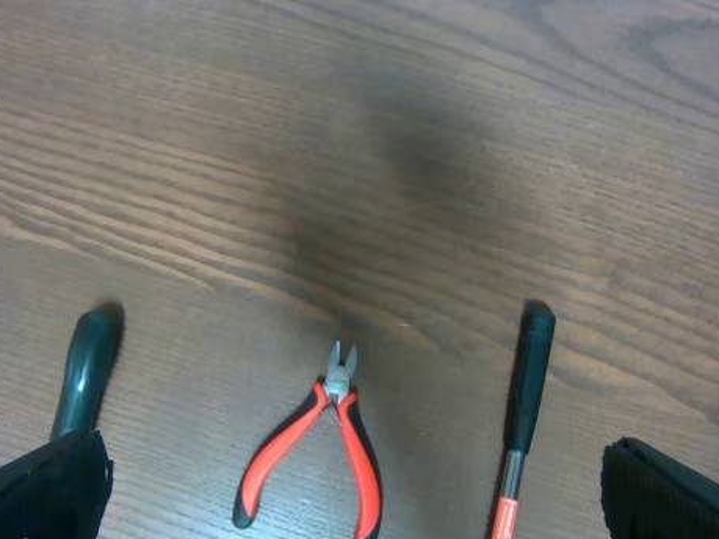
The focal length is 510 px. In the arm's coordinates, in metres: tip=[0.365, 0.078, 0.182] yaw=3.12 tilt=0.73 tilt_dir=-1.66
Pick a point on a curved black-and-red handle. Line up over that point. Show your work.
Curved black-and-red handle: pixel (285, 436)
Going straight down, the gripper lands at: (334, 438)
Offset right in the picture ~ -0.026 m
Offset up in the picture ~ 0.000 m
Picture right, in the arm's axes = (cos(yaw), sin(yaw)) = (cos(3.12), sin(3.12)) = (-1.000, 0.022)
Picture up, in the arm's axes = (-sin(yaw), cos(yaw)) = (-0.022, -1.000)
Move = offset right * picture right + offset up * picture up = -0.026 * (-1.000, 0.022) + 0.000 * (-0.022, -1.000) = (0.026, -0.001) m
New position = tip + move = (0.365, 0.078) + (0.026, -0.001) = (0.391, 0.077) m
Distance to move = sqrt(0.026**2 + (-0.001)**2) = 0.026 m
Lined up before the move (within 0.02 m)? 0.026 >= 0.02, so no
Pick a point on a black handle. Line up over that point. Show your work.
Black handle: pixel (94, 345)
Going straight down, the gripper lands at: (334, 438)
Offset right in the picture ~ -0.127 m
Offset up in the picture ~ 0.045 m
Picture right, in the arm's axes = (cos(yaw), sin(yaw)) = (cos(3.12), sin(3.12)) = (-1.000, 0.022)
Picture up, in the arm's axes = (-sin(yaw), cos(yaw)) = (-0.022, -1.000)
Move = offset right * picture right + offset up * picture up = -0.127 * (-1.000, 0.022) + 0.045 * (-0.022, -1.000) = (0.126, -0.048) m
New position = tip + move = (0.365, 0.078) + (0.126, -0.048) = (0.491, 0.030) m
Distance to move = sqrt(0.126**2 + (-0.048)**2) = 0.135 m
Lined up before the move (within 0.02 m)? 0.135 >= 0.02, so no
